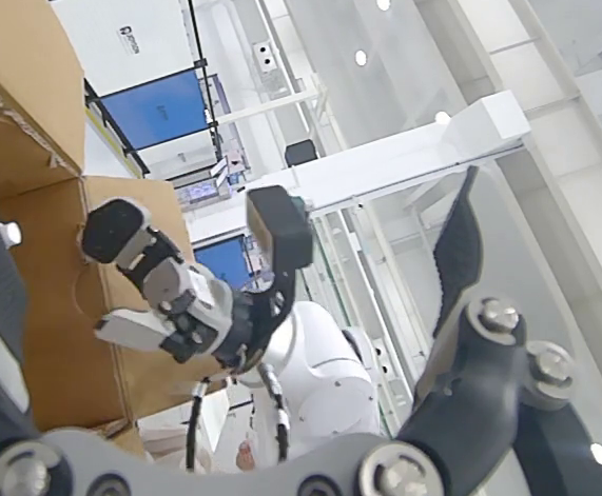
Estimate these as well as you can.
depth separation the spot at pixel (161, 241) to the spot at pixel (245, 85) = 6.61 m.
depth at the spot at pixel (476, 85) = 5.48 m.
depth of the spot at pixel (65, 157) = 0.43 m.
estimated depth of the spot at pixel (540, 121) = 4.92 m.
